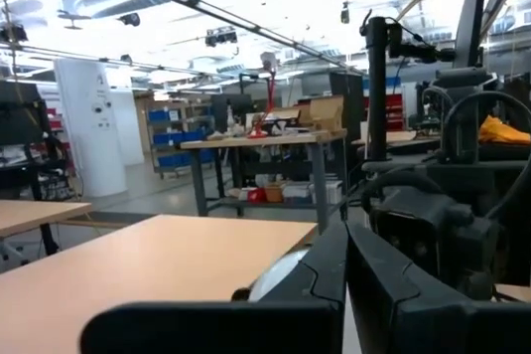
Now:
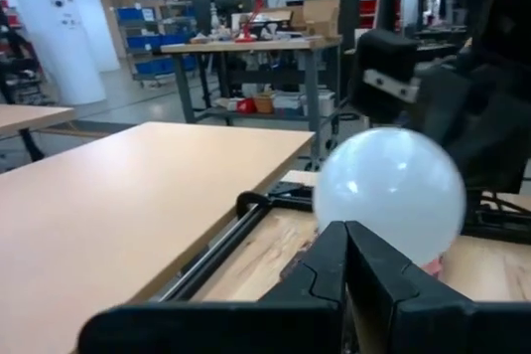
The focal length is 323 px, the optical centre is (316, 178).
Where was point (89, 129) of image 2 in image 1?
[107, 220]
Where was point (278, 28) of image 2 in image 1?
[287, 125]
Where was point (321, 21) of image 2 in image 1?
[326, 117]
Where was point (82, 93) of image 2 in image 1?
[106, 186]
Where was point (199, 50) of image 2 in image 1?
[214, 146]
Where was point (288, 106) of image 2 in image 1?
[297, 195]
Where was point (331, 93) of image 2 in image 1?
[339, 182]
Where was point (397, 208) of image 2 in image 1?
hidden
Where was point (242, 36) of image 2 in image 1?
[254, 133]
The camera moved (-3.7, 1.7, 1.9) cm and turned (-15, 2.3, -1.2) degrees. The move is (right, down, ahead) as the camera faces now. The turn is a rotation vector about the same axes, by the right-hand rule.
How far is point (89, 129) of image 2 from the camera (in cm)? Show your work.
In image 1: (107, 220)
Lens distortion: small
With the camera's turn undone = (107, 220) rotated by (15, -2.3, 1.2) degrees = (88, 130)
Parallax in x = 88 − 89 = -1 px, too small to triangulate
Depth ≈ 354.0 cm
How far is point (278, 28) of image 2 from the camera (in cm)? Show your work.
In image 1: (287, 125)
Lens distortion: small
With the camera's turn undone = (287, 125) rotated by (15, -2.3, 1.2) degrees = (273, 31)
Parallax in x = 273 − 278 = -5 px, too small to triangulate
Depth ≈ 234.6 cm
